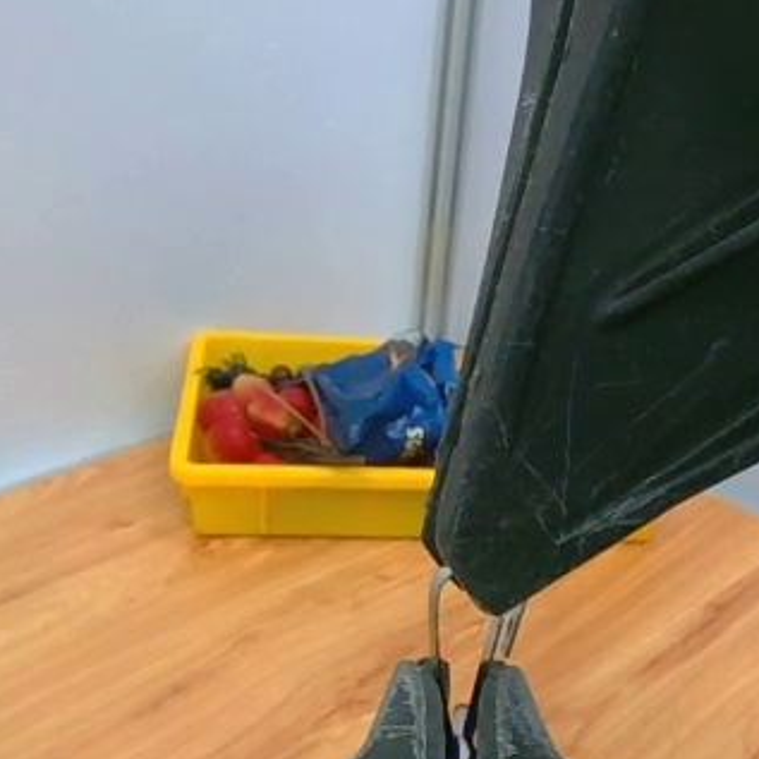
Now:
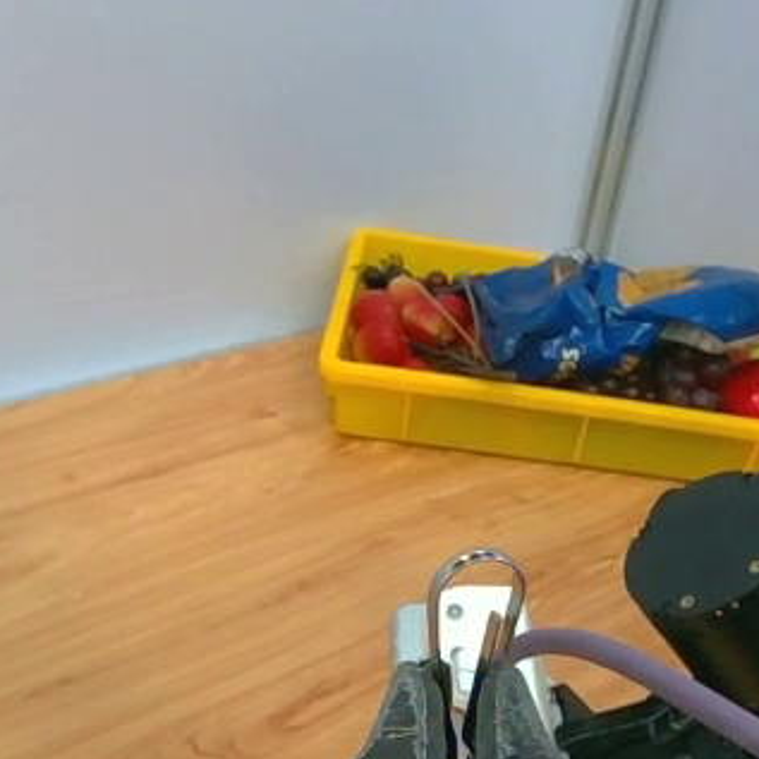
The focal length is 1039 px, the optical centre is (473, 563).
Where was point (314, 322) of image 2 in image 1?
[164, 427]
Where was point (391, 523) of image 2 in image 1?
[258, 616]
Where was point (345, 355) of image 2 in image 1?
[196, 457]
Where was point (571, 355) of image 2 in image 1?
[415, 433]
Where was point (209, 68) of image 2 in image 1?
[29, 194]
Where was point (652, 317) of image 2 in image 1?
hidden
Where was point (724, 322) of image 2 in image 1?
hidden
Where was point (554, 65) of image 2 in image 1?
[371, 161]
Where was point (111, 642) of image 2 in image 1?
out of view
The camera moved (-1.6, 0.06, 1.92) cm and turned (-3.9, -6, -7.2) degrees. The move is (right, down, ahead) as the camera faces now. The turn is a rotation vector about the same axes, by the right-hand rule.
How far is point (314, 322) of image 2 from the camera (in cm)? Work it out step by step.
Same point in image 1: (164, 427)
Lens distortion: small
Corrected for the turn = (164, 427) rotated by (3.9, 6, 7.2) degrees = (299, 328)
Parallax in x = 299 - 314 = -15 px
Pixels from centre = 299 - 473 = -174 px
Depth = (focal length * move right - pixels from centre * move ahead) / parallax = (1039 * (-1.6) - (-174) * 1.92) / (-15) = (-1662.4 - (-334.08)) / (-15) = -1328.32 / (-15) = 88.6 cm
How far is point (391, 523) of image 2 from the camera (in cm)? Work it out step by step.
Same point in image 1: (258, 616)
Lens distortion: small
Corrected for the turn = (258, 616) rotated by (3.9, 6, 7.2) degrees = (369, 525)
Parallax in x = 369 - 391 = -22 px
Pixels from centre = 369 - 473 = -104 px
Depth = (focal length * move right - pixels from centre * move ahead) / parallax = (1039 * (-1.6) - (-104) * 1.92) / (-22) = (-1662.4 - (-199.68)) / (-22) = -1462.72 / (-22) = 66.5 cm
